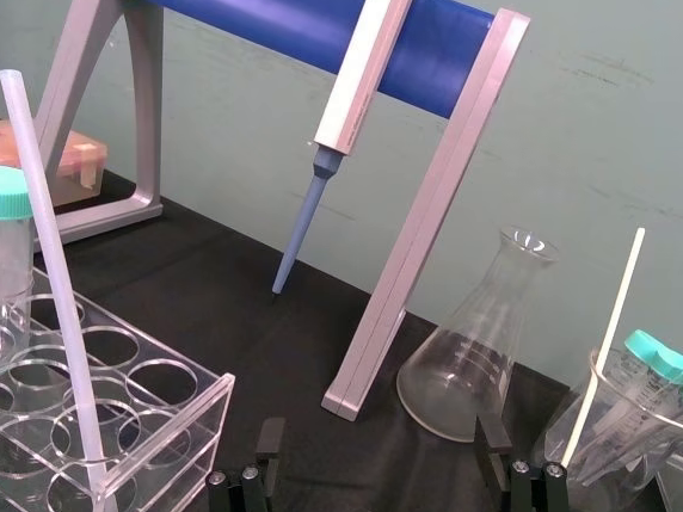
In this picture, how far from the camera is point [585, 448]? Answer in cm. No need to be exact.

The depth is 30 centimeters.

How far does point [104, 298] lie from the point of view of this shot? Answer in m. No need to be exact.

About 0.36 meters.

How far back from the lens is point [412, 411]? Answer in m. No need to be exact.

Approximately 0.34 meters.

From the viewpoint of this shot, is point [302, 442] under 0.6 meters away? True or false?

true

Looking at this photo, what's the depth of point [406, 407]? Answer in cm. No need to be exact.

Looks like 34 centimeters.

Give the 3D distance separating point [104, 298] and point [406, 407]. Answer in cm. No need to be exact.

~24 centimeters

